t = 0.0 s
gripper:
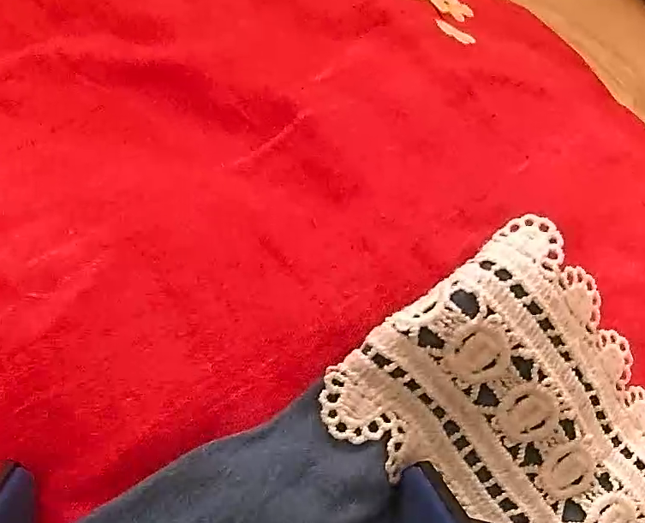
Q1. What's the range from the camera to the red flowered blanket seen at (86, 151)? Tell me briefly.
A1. That's 139 mm.

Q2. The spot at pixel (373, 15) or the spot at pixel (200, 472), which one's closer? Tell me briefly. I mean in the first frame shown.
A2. It's the spot at pixel (200, 472).

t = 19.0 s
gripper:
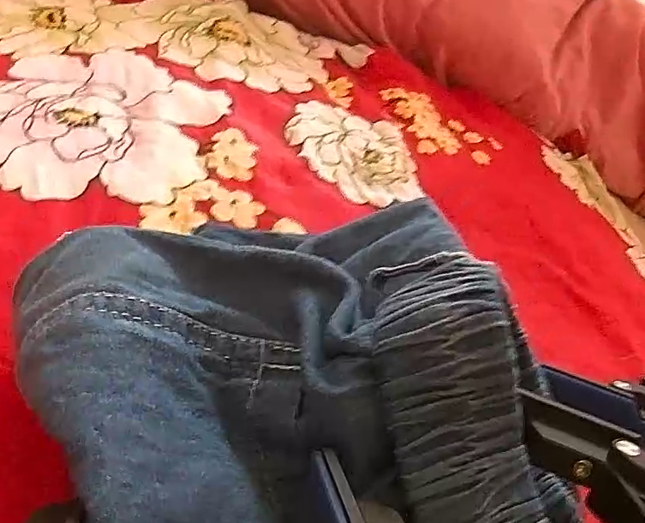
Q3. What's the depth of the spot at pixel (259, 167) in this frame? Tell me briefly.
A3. It's 296 mm away.

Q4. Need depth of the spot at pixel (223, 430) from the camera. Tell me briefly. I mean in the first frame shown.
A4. Roughly 107 mm from the viewpoint.

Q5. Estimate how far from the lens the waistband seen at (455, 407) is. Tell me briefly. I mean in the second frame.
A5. 126 mm.

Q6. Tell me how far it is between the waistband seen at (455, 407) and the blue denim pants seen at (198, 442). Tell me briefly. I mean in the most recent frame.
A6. About 63 mm, straight-line.

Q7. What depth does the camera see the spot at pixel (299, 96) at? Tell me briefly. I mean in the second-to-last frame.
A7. It's about 164 mm away.

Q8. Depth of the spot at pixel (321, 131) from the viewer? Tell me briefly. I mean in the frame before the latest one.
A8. The spot at pixel (321, 131) sits about 158 mm away.

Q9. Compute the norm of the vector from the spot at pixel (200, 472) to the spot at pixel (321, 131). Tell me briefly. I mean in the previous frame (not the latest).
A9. Straight line: 105 mm.

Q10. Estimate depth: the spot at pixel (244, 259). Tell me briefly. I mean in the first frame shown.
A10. 130 mm.

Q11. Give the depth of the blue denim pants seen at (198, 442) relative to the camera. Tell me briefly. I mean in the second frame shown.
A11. Close to 106 mm.

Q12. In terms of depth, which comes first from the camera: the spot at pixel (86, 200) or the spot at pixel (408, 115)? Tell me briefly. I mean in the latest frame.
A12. the spot at pixel (86, 200)

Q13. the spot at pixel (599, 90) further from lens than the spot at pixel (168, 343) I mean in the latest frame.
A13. yes

